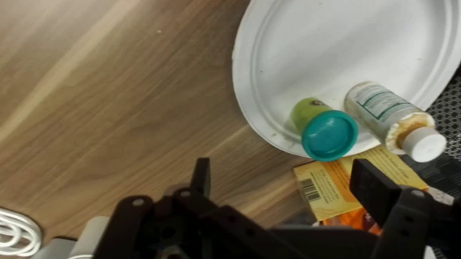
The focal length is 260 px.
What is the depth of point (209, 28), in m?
0.231
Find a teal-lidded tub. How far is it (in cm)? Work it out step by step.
Location: (326, 131)
Opposite edges: (289, 116), (351, 147)
Size in the image = √((351 - 289)² + (147 - 116)²) = 69 px
Actual size ≈ 6.8 cm
Distance = focal length · actual size / size in the image = 260 · 6.8 / 69 = 25.6 cm
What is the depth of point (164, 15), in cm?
22.2
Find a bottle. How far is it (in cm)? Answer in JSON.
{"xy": [392, 118], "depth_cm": 21.6}
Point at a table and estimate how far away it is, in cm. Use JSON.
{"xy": [126, 108], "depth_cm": 26.3}
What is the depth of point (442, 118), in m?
0.269
